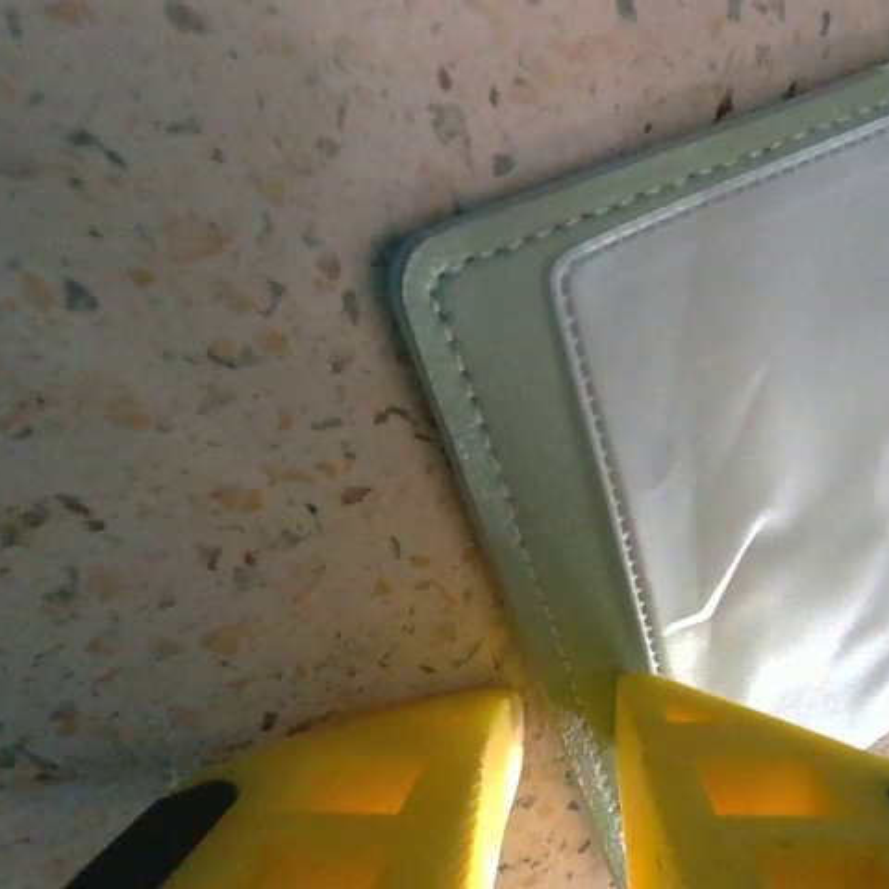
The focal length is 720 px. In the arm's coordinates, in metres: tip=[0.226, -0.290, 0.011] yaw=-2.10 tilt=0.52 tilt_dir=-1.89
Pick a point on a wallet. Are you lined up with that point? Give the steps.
Wallet: at (784, 378)
Spot straight below the gripper: (557, 708)
Error right in the picture ≈ 0.032 m
Error up in the picture ≈ 0.041 m
Picture right, in the arm's axes = (cos(yaw), sin(yaw)) = (cos(-2.10), sin(-2.10)) = (-0.505, -0.863)
Picture up, in the arm's axes = (-sin(yaw), cos(yaw)) = (0.863, -0.505)
Move = error right · picture right + error up · picture up = 0.032 · (-0.505, -0.863) + 0.041 · (0.863, -0.505) = (0.019, -0.048) m
New position = tip + move = (0.226, -0.290) + (0.019, -0.048) = (0.245, -0.338) m
Distance to move = √(0.019² + (-0.048)²) = 0.052 m
Lined up (within 0.02 m)? 0.052 ≥ 0.02, so no
